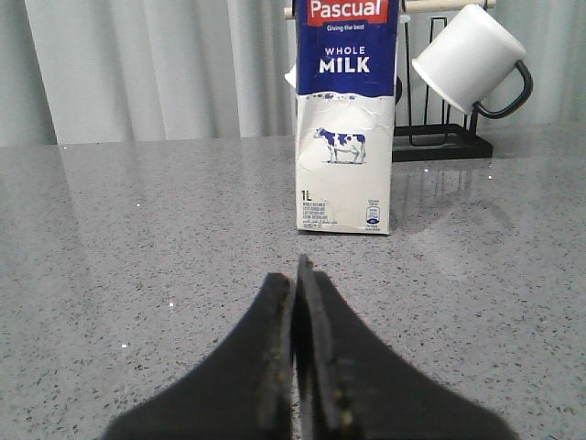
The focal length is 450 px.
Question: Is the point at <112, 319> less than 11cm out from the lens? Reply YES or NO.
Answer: NO.

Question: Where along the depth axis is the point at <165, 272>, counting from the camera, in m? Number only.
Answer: 0.328

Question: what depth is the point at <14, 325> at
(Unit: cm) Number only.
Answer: 27.7

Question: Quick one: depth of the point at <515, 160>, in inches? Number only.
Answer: 20.9

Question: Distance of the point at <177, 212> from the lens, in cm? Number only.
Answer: 43.5

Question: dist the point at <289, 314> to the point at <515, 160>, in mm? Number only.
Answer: 517

